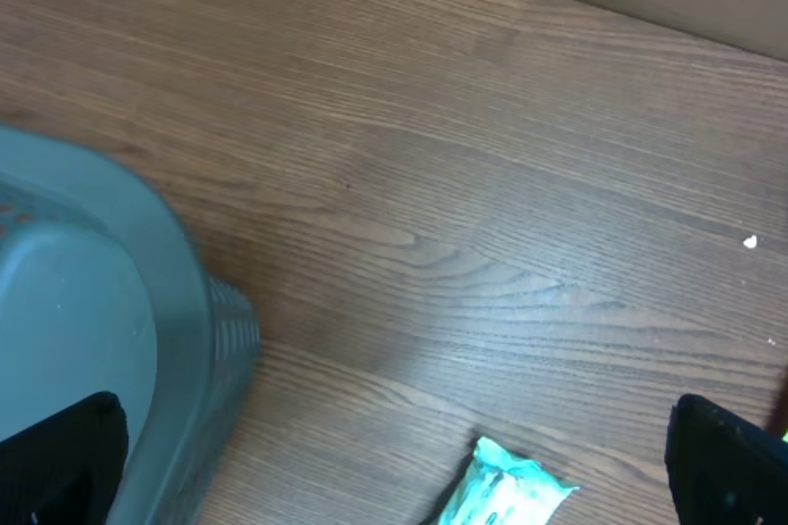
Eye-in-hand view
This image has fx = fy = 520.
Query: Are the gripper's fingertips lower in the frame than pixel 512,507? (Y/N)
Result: N.
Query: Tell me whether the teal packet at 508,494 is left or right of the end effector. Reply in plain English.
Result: Measured against the claw, the teal packet at 508,494 lies right.
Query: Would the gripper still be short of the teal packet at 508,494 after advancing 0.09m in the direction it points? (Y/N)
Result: Y
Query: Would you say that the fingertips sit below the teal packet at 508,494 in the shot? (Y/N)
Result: N.
